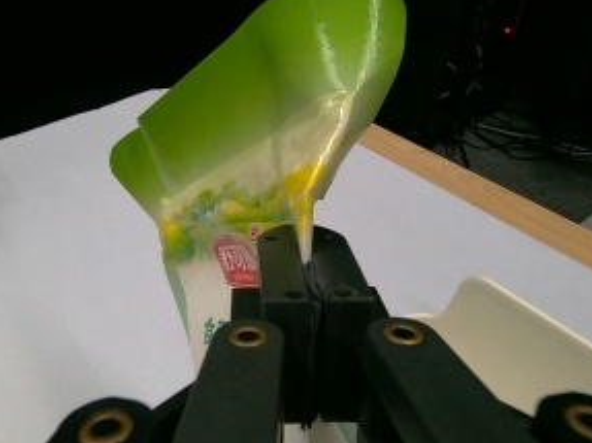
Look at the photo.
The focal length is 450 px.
Prompt: What's the distance from my viewpoint to the spot at pixel (522, 31), in m? Just the number.
Response: 1.936

Prompt: Which is the far one, the spot at pixel (557, 299) or the spot at pixel (345, 363)?
Response: spot at pixel (557, 299)

Prompt: The spot at pixel (252, 223) and the spot at pixel (329, 209): which one is nearer to the camera?
Response: spot at pixel (252, 223)

Prompt: i need the depth for the spot at pixel (118, 275)
Give it in m. Just the number.
Response: 0.344

Prompt: Where along the depth axis is the spot at pixel (568, 305), counting from the camera, in m? Just the number.
Response: 0.340

